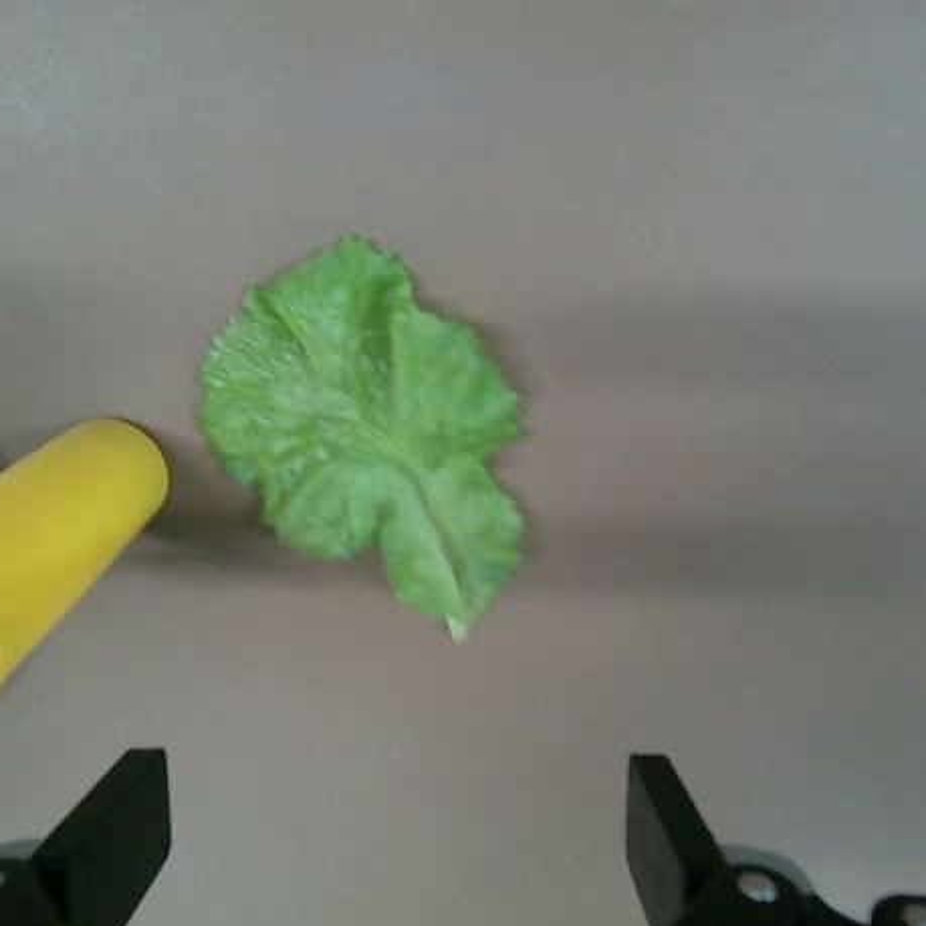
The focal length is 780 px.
how far is the green lettuce leaf from the camera along each axis (x right, y down, z forward)? give three numbers in millimeters. Answer: (-39, -32, 304)
